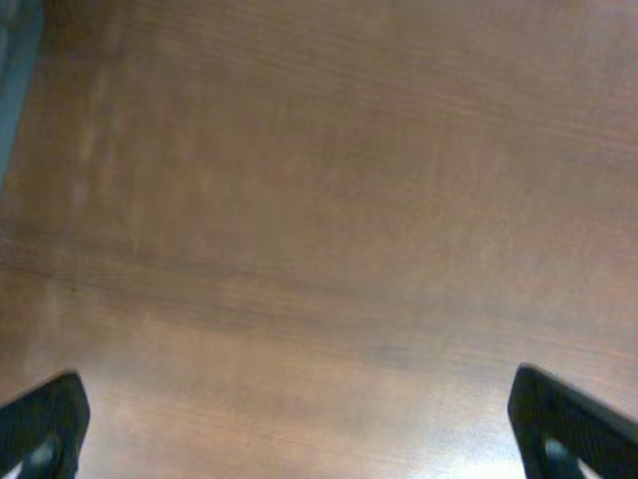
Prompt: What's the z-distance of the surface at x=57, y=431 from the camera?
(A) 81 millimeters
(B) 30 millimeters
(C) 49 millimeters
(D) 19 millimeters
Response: A

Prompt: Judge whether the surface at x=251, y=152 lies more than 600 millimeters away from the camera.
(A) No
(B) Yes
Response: A

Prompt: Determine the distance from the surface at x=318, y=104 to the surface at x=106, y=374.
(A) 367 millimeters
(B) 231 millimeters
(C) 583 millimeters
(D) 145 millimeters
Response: B

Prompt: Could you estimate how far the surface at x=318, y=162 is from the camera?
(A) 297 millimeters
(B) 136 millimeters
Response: A

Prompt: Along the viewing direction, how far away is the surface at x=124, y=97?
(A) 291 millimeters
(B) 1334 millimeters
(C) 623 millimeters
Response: A

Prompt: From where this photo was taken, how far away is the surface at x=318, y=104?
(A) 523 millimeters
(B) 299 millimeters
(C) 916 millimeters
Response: B

